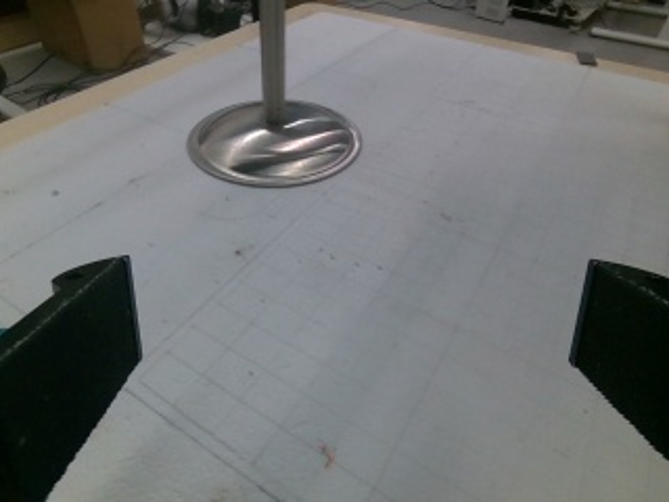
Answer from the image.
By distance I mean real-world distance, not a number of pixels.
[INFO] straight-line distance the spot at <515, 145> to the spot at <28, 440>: 41.9 centimeters
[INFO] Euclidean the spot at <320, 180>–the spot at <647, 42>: 302.3 centimeters
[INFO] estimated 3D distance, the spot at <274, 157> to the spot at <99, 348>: 29.9 centimeters
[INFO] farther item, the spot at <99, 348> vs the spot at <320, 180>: the spot at <320, 180>
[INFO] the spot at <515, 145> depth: 40.7 centimeters
